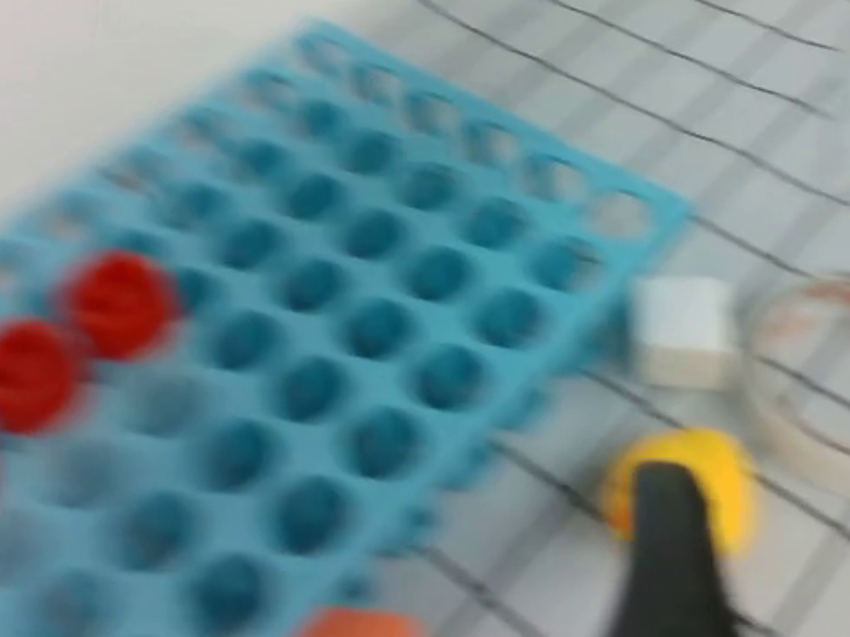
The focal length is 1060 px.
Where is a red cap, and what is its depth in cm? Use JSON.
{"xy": [121, 304], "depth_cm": 38.1}
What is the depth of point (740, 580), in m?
0.347
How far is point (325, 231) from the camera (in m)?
0.401
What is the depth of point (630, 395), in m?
0.402
